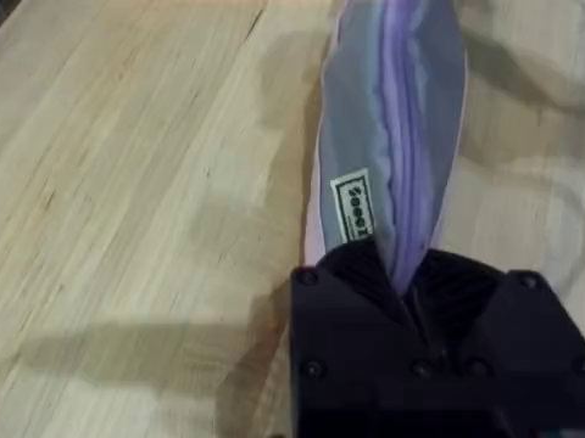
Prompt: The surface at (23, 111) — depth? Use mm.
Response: 257 mm

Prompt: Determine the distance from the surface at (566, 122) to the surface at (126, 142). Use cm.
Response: 30.3 cm

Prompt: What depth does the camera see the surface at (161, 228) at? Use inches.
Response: 9.7 in

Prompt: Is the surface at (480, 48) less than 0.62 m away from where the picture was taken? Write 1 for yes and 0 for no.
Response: 1

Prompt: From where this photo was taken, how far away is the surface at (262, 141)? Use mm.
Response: 277 mm

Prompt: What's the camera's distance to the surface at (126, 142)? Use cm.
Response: 26.1 cm

